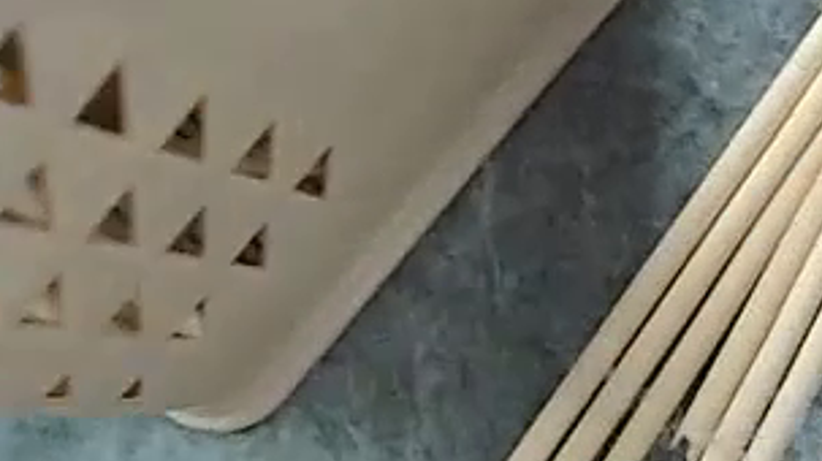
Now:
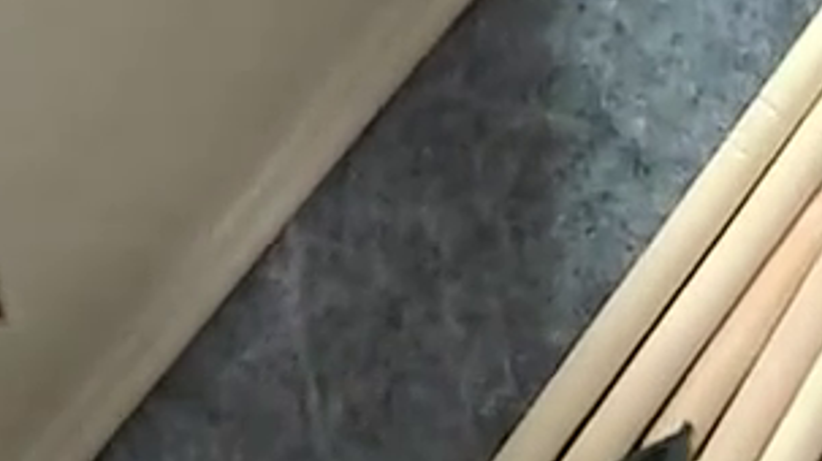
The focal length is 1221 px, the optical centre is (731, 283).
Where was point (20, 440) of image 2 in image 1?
[307, 300]
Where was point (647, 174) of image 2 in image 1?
[718, 117]
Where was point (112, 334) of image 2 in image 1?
[371, 229]
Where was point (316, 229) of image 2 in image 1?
[502, 165]
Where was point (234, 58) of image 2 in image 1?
[473, 31]
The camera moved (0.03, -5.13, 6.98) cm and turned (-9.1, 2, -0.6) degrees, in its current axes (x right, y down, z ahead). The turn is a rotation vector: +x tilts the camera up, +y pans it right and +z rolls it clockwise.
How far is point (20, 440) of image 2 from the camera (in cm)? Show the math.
In image 1: (307, 300)
Lens distortion: small
With the camera's turn undone = (307, 300) rotated by (9.1, -2, 0.6) degrees = (255, 99)
Disparity in y = 99 - 440 = -341 px
Pixels from centre = 99 - 283 = -184 px
Depth = (focal length * move down - pixels from centre * move ahead) / disparity = (1221 * (-5.13) - (-184) * 6.98) / (-341) = (-6263.73 - (-1284.32)) / (-341) = -4979.41 / (-341) = 14.6 cm
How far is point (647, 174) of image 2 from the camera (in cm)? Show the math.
In image 1: (718, 117)
Lens distortion: small
With the camera's turn undone = (718, 117) rotated by (9.1, -2, 0.6) degrees = (677, -87)
Disparity in y = -87 - 174 = -261 px
Pixels from centre = -87 - 283 = -370 px
Depth = (focal length * move down - pixels from centre * move ahead) / disparity = (1221 * (-5.13) - (-370) * 6.98) / (-261) = (-6263.73 - (-2582.6)) / (-261) = -3681.13 / (-261) = 14.1 cm
